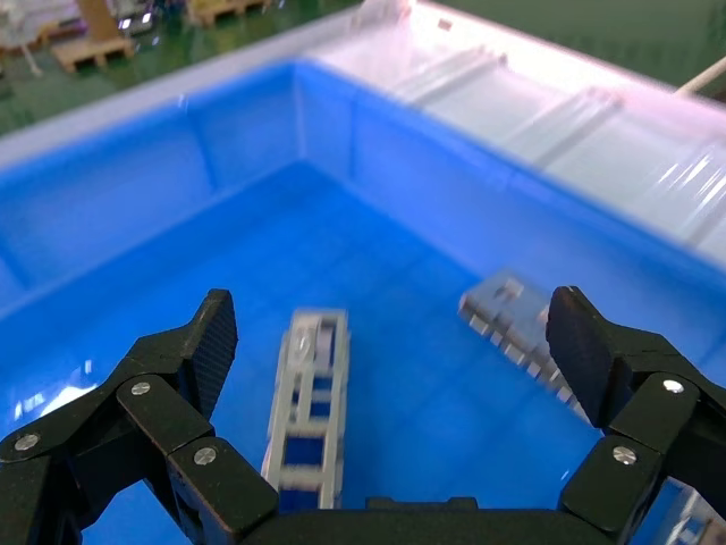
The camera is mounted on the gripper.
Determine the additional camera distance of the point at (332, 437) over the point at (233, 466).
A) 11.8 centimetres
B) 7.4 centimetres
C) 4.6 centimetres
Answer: A)
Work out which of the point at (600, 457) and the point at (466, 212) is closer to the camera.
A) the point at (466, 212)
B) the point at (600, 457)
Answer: B)
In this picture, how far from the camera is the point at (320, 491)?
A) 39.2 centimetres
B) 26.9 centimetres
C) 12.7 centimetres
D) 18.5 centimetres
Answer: D)
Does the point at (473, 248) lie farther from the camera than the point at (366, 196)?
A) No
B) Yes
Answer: A)
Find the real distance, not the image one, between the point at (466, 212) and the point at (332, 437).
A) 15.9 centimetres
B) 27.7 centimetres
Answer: A)
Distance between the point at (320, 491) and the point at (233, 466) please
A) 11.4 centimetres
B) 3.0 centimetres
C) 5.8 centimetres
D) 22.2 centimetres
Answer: A)
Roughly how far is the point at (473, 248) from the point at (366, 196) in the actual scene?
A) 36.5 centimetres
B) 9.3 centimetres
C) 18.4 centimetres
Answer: B)
